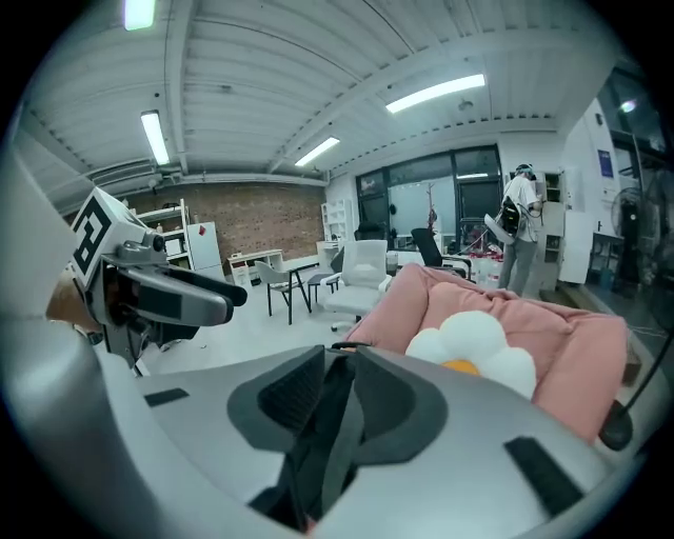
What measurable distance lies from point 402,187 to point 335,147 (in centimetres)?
187.9

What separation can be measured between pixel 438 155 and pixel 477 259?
2.397 metres

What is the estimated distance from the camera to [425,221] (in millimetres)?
3378

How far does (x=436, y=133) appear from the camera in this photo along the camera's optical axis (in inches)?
91.00

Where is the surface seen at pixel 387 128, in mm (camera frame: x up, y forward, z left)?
(2690, 2423, -883)

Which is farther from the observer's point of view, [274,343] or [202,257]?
[202,257]

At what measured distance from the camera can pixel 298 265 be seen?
4.598 metres

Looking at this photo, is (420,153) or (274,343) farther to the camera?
(420,153)

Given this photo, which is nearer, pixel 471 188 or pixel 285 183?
pixel 471 188

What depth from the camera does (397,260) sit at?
359.5 cm

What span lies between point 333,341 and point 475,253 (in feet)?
9.807

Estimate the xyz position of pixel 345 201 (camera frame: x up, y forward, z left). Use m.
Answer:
(1.832, 4.175, -0.131)

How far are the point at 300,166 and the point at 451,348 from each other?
4.846 metres

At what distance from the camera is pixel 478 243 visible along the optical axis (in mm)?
2591

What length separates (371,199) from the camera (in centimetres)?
420.7

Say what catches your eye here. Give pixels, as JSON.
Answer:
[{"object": "strap", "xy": [334, 436]}]

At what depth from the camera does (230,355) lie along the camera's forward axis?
1.310 meters

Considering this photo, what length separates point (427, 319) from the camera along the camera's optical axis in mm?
442
